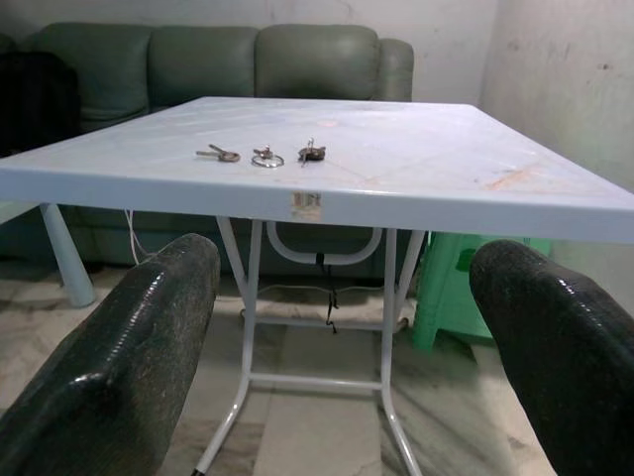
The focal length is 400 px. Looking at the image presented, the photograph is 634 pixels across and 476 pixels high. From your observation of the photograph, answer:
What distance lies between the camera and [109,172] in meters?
0.46

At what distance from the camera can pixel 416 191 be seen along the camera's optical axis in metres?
0.43

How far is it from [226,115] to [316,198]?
0.50 m

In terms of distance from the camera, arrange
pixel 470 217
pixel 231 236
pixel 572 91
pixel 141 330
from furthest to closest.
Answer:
pixel 572 91, pixel 231 236, pixel 470 217, pixel 141 330

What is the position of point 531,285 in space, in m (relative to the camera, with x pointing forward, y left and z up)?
(0.078, -0.042, -0.010)

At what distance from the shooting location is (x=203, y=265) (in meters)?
0.09

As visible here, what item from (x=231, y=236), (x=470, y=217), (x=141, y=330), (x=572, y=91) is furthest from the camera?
(x=572, y=91)

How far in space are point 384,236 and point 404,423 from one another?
1.766 ft

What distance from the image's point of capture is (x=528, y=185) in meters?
0.46

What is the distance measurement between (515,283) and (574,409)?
0.03 metres

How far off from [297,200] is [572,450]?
0.38 metres

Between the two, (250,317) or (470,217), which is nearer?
(470,217)

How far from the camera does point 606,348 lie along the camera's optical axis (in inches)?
2.38

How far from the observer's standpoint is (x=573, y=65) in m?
1.14

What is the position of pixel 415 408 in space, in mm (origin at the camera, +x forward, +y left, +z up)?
(1036, -254, -454)

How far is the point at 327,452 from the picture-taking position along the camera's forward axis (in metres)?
0.91

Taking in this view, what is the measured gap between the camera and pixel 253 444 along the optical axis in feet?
3.06

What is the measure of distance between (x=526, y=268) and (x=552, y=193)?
417 mm

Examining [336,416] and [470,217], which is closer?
[470,217]

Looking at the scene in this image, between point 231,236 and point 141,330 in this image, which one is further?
point 231,236

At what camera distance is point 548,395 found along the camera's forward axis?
73mm

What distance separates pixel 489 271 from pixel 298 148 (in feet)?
1.71

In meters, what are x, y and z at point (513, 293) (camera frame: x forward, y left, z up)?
(0.083, -0.041, -0.013)
